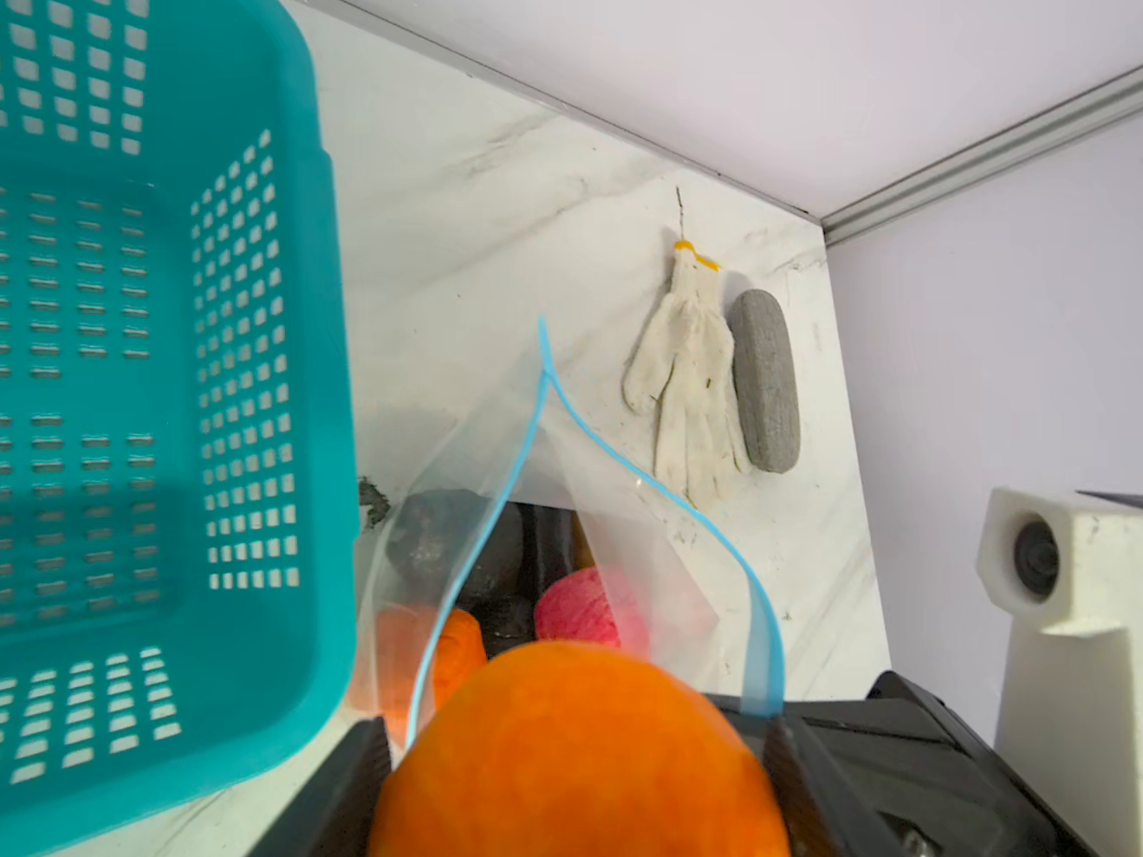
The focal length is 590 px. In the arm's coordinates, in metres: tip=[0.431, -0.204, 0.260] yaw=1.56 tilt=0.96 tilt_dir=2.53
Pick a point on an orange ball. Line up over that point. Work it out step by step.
Orange ball: pixel (578, 802)
Going straight down, the gripper lands at: (574, 763)
Gap right in the picture ≈ -0.014 m
Gap up in the picture ≈ 0.001 m
Picture right, in the arm's axes = (cos(yaw), sin(yaw)) = (cos(1.56), sin(1.56)) = (0.011, 1.000)
Picture up, in the arm's axes = (-sin(yaw), cos(yaw)) = (-1.000, 0.011)
Move = gap right × picture right + gap up × picture up = -0.014 × (0.011, 1.000) + 0.001 × (-1.000, 0.011) = (-0.001, -0.014) m
New position = tip + move = (0.431, -0.204) + (-0.001, -0.014) = (0.430, -0.218) m
Length of the move = √((-0.001)² + (-0.014)²) = 0.014 m
Lined up before the move (within 0.02 m)? 0.014 < 0.02, so yes
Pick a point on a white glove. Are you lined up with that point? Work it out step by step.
White glove: pixel (691, 382)
Going straight down, the gripper lands at: (574, 763)
Gap right in the picture ≈ 0.304 m
Gap up in the picture ≈ 0.190 m
Picture right, in the arm's axes = (cos(yaw), sin(yaw)) = (cos(1.56), sin(1.56)) = (0.011, 1.000)
Picture up, in the arm's axes = (-sin(yaw), cos(yaw)) = (-1.000, 0.011)
Move = gap right × picture right + gap up × picture up = 0.304 × (0.011, 1.000) + 0.190 × (-1.000, 0.011) = (-0.187, 0.306) m
New position = tip + move = (0.431, -0.204) + (-0.187, 0.306) = (0.244, 0.102) m
Length of the move = √((-0.187)² + 0.306²) = 0.359 m
Lined up (within 0.02 m)? 0.359 ≥ 0.02, so no
